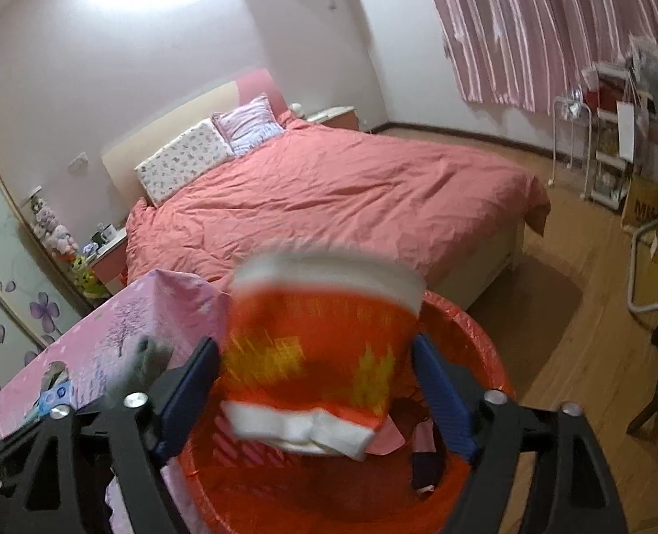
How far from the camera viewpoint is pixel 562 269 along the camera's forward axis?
0.93m

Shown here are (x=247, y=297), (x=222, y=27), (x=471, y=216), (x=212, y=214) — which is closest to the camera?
(x=247, y=297)

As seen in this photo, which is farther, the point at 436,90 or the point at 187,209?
the point at 436,90

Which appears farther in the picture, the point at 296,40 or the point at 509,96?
the point at 296,40

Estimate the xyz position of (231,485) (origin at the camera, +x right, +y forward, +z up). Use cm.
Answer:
(-8.2, 19.2, -18.9)

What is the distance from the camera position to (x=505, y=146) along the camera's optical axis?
1.85 m

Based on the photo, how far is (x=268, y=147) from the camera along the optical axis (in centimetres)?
177.5

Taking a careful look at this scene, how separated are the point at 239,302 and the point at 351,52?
298.0cm

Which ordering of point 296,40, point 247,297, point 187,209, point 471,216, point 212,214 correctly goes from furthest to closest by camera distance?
point 296,40, point 187,209, point 212,214, point 471,216, point 247,297

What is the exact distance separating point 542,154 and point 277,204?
1.92 metres

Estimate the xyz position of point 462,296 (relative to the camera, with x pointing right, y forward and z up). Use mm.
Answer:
(410, 841, -93)

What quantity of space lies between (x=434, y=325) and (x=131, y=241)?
5.438 ft

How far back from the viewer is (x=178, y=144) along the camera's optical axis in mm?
1726

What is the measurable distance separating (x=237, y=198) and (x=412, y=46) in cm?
206.0

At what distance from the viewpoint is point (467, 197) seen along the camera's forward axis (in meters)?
0.74

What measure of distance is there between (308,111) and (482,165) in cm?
193.0

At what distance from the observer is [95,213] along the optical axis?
5.591 ft

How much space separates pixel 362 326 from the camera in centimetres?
10.3

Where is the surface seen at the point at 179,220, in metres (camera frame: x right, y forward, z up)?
(-0.760, 1.351, 0.233)

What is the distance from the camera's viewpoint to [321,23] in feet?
6.50

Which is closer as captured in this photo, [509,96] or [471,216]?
[471,216]

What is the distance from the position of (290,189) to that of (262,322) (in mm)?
1113

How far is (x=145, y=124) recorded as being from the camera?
66.01 inches
